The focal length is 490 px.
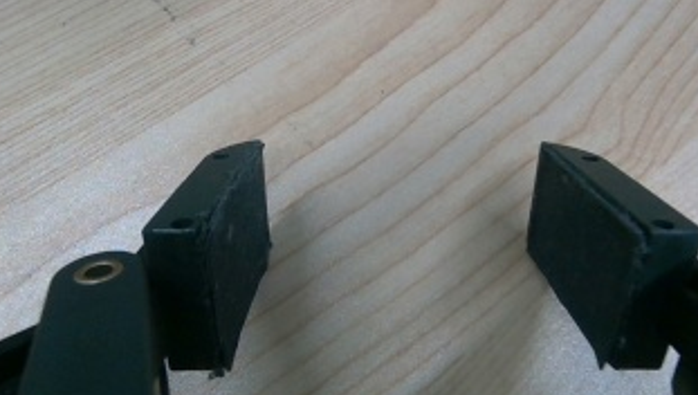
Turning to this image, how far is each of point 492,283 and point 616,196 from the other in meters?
0.04

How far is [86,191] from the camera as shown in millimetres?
115

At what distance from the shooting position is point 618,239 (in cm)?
6.8

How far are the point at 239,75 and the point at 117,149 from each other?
0.04 metres

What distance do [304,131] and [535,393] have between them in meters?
0.08

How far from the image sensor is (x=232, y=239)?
0.08 metres

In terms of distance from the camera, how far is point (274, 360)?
98 millimetres

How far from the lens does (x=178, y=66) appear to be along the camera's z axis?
130mm

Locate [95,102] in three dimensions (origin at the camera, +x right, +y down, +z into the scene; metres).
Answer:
(-0.064, -0.024, 0.126)

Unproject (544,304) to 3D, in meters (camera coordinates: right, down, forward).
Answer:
(0.041, 0.022, 0.101)

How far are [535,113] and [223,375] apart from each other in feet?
0.31

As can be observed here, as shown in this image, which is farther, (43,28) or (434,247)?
(43,28)

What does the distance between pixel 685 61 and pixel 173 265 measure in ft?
0.46

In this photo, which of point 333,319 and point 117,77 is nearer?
point 333,319

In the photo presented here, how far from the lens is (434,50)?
0.430 ft

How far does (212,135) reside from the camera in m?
0.12

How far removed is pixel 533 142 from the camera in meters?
0.12

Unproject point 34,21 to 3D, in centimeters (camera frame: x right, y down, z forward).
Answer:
(-8.8, -4.9, 13.8)

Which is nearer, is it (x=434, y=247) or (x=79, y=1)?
(x=434, y=247)

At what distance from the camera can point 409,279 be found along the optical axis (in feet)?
0.34
